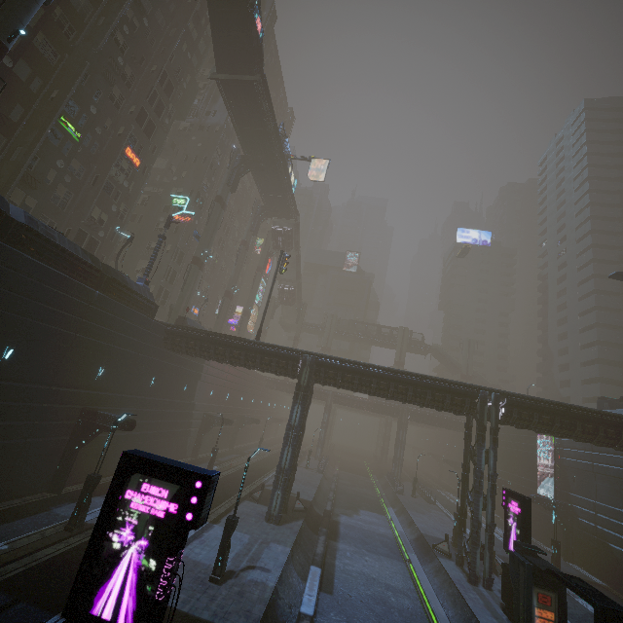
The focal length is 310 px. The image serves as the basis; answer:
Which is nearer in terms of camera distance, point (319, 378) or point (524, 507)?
point (524, 507)

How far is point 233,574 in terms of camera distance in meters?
14.5

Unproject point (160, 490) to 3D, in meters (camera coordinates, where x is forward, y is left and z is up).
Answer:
(7.03, 3.42, -4.03)

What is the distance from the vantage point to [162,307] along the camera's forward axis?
41062mm

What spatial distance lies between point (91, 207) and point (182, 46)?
77.6 ft

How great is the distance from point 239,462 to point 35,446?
975 inches

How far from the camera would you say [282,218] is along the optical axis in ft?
184

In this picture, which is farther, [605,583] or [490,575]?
[605,583]

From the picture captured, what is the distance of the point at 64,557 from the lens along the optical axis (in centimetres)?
1296

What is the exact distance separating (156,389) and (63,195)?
756 inches

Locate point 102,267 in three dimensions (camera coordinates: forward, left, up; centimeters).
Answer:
(2077, 1392, 295)

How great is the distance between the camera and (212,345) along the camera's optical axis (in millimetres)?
25812

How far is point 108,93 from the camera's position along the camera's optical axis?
93.6ft

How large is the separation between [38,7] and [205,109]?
34140 millimetres

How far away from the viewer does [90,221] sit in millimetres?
28734

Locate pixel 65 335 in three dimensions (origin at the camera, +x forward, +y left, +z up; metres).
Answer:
(17.86, 14.09, -1.37)

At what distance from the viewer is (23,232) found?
50.1 feet

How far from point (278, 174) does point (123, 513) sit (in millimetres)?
44522

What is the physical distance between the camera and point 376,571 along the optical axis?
67.8 feet

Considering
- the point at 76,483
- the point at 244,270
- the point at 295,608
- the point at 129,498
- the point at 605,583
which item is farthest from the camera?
the point at 244,270

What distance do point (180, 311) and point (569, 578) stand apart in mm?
36395

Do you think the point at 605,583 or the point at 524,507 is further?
the point at 605,583

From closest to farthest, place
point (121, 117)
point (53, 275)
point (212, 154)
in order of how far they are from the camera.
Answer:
point (53, 275)
point (121, 117)
point (212, 154)
